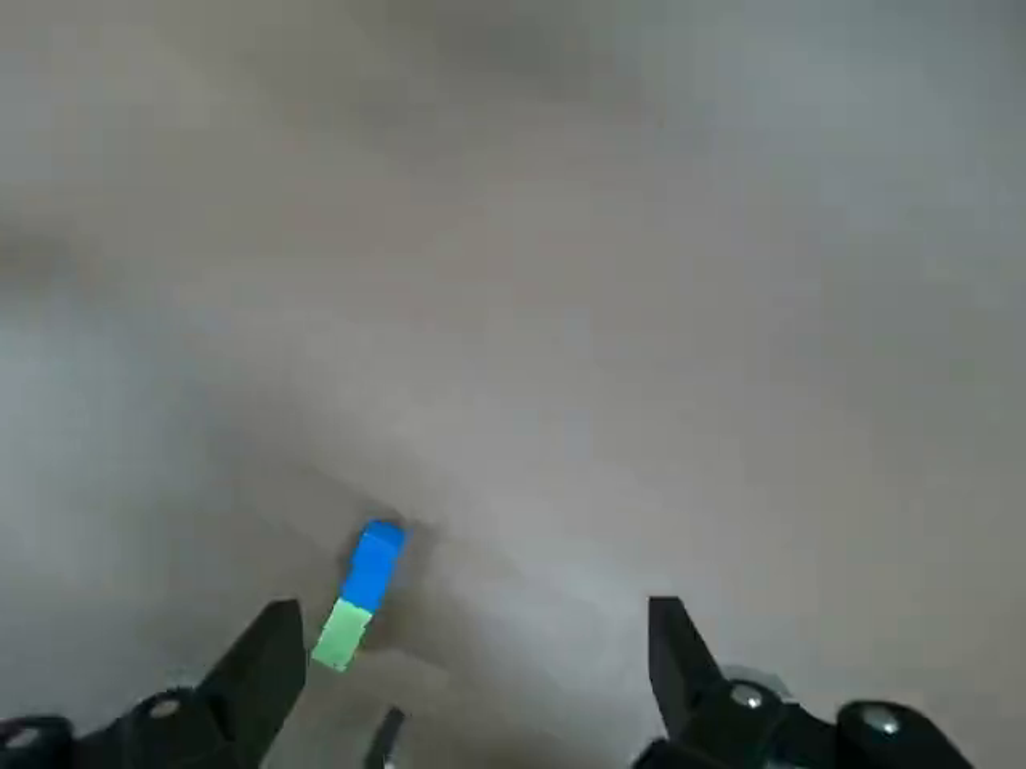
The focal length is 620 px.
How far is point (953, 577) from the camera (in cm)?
33.2
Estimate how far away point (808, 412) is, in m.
0.31
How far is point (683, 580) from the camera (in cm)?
33.1
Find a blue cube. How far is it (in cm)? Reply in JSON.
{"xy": [380, 559], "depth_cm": 30.5}
